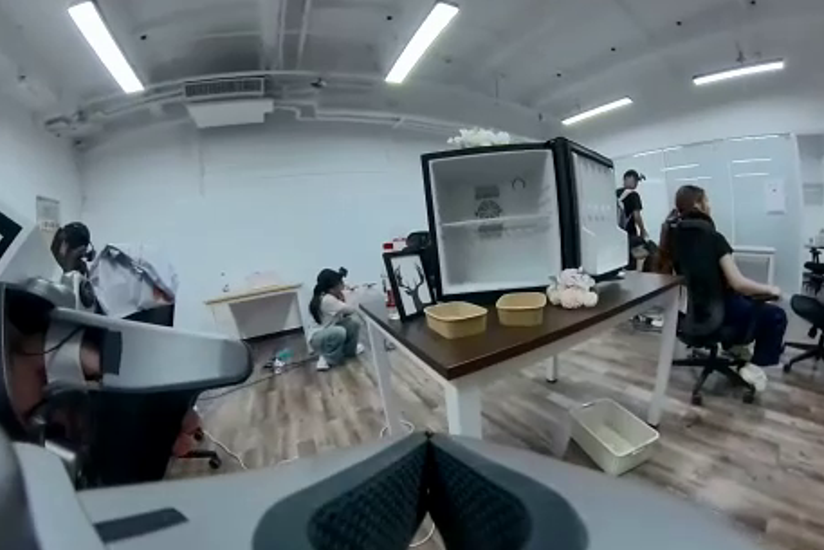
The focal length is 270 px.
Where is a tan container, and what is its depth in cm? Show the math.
Position in the image: (520, 309)
Opposite edges: (496, 309), (543, 309)
Apparent size = 543 - 496 = 47 px
Real size: about 10.9 cm
Depth = focal length * real size / apparent size = 270 * 10.9 / 47 = 62.6 cm
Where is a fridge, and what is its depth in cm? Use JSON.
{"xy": [484, 238], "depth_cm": 102.5}
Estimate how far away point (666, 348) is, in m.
1.051
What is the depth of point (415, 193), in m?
3.921
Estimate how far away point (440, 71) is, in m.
3.469
